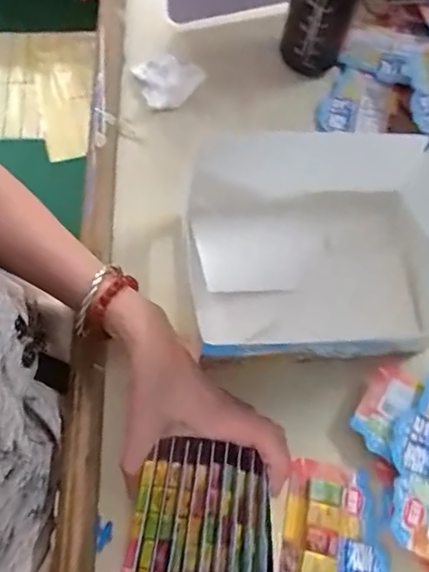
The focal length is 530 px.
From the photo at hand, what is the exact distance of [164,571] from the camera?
35.8 cm

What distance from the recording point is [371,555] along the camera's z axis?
402 millimetres

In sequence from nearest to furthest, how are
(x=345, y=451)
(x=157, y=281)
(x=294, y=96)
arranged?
(x=345, y=451)
(x=157, y=281)
(x=294, y=96)

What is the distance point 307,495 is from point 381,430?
7.6 cm

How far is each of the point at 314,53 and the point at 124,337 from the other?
379 millimetres

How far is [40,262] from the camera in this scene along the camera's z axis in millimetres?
397

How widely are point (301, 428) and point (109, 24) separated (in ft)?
1.586

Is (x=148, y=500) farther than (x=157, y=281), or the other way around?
(x=157, y=281)

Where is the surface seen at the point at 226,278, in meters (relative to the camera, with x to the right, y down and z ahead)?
(0.012, -0.008, 0.534)

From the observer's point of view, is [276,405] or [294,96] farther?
[294,96]

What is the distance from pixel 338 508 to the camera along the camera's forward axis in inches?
16.18

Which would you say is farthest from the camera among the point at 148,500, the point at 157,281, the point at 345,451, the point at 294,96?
the point at 294,96

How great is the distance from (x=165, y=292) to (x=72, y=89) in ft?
3.607

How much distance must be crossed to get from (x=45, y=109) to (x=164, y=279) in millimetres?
1107

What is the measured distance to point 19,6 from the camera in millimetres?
1385

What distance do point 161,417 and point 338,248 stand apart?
244 mm

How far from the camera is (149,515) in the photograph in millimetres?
371

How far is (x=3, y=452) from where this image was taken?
315mm

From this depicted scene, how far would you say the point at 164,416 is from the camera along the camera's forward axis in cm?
37.8

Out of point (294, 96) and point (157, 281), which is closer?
point (157, 281)

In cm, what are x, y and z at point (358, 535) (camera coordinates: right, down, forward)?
(10.9, 19.0, 40.7)

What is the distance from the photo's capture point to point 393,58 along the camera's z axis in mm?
561

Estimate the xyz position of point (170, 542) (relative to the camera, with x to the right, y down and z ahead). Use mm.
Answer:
(-30, 173, 365)
